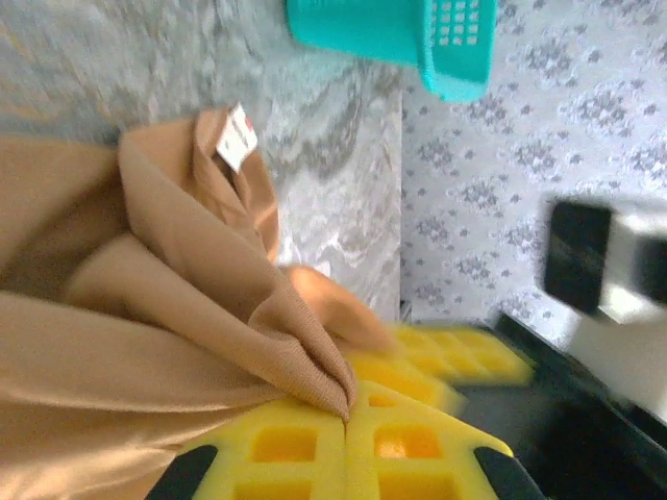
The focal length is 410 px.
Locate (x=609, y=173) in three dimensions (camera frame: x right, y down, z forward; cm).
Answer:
(33.1, -9.5, 49.5)

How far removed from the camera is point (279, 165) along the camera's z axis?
11.34 inches

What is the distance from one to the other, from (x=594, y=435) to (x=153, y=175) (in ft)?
0.583

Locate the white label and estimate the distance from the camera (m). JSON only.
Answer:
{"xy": [238, 138], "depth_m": 0.223}

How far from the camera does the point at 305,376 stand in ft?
0.264

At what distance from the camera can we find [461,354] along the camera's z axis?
0.471 ft

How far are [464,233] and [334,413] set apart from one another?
567mm

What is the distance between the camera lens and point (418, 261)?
2.153ft

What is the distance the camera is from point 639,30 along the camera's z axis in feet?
1.412

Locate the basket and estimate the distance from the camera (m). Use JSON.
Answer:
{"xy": [396, 31], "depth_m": 0.221}

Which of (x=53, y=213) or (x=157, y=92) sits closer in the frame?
(x=53, y=213)

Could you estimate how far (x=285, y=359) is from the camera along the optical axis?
0.082 metres

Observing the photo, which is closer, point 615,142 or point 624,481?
point 624,481

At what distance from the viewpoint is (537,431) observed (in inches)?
5.20

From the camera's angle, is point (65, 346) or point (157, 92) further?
point (157, 92)

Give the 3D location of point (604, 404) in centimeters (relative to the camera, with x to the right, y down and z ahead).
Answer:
(8.9, 5.2, 13.5)

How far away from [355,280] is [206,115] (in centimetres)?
27.7

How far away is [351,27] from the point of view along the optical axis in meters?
0.241

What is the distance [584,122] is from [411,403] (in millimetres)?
527

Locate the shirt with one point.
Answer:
(156,313)
